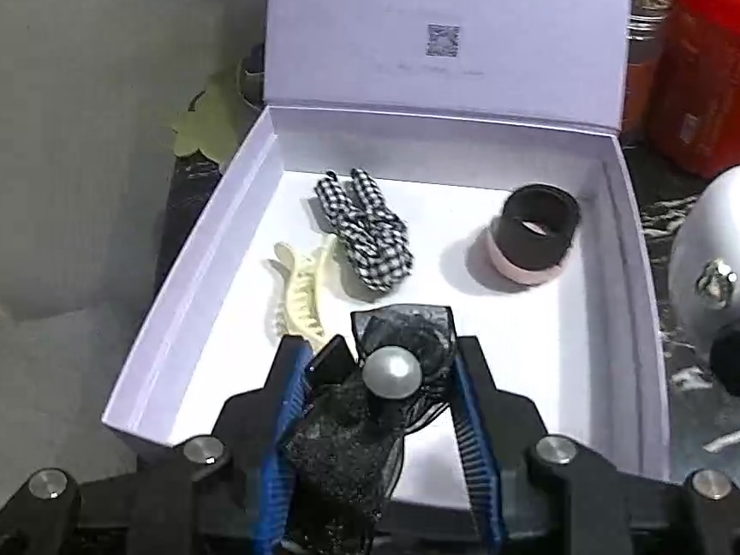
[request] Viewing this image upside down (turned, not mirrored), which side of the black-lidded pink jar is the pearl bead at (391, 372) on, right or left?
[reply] Right
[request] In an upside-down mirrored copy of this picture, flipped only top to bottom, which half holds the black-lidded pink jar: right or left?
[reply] Right
